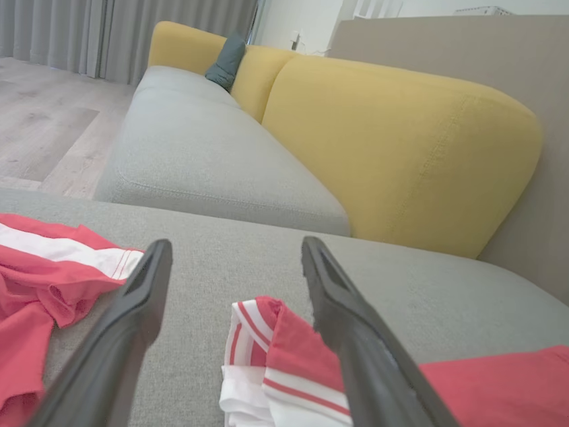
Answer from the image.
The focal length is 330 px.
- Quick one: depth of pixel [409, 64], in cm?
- The depth is 127.8 cm.
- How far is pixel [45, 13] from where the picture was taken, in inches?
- Approximately 109.5 in.
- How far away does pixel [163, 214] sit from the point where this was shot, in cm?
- About 43.8 cm from the camera.
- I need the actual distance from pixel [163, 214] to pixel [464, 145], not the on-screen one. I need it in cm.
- Close to 59.5 cm.
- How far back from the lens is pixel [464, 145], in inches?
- Maybe 27.5 in.
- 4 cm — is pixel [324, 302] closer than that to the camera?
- No
